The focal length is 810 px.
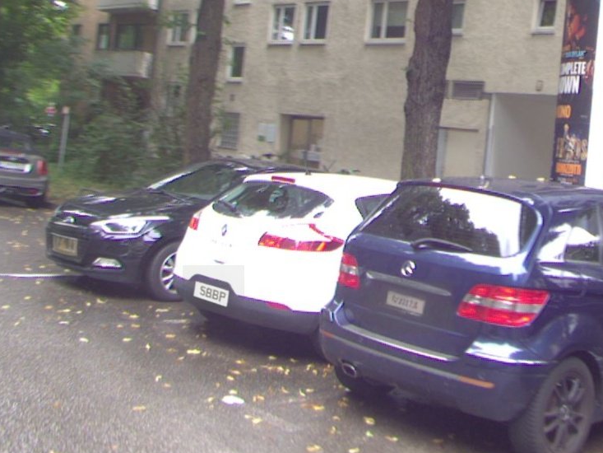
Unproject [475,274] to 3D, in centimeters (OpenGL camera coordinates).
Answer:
(96, -26, -444)

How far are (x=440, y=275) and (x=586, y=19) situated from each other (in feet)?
21.3

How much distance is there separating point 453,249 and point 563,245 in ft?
2.07

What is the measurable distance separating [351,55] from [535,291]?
22282 millimetres

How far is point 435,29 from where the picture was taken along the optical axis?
467 inches

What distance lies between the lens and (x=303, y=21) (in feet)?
90.5

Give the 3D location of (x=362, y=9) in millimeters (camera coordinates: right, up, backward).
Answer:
(1913, 6551, -25321)

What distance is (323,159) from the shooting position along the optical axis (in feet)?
87.1

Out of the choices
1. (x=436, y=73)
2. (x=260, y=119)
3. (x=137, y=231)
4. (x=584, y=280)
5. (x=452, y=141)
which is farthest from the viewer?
(x=260, y=119)

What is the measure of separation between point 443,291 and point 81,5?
32744mm

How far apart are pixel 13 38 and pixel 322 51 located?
17.0 metres

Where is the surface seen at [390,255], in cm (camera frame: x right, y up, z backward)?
(54, -17, -490)

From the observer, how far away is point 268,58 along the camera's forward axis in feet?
95.3

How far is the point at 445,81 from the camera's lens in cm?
1198

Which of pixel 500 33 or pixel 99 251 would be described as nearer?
pixel 99 251

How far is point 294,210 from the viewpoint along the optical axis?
24.2ft

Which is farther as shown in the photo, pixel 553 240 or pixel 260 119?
pixel 260 119

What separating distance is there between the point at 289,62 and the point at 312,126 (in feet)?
7.63

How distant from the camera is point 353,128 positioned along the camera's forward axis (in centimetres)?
2549

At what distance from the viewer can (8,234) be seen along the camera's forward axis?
12406 millimetres

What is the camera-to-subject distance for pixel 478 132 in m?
21.7

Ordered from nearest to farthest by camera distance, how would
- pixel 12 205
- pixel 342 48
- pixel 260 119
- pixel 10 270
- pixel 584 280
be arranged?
pixel 584 280, pixel 10 270, pixel 12 205, pixel 342 48, pixel 260 119

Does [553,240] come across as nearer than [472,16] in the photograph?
Yes
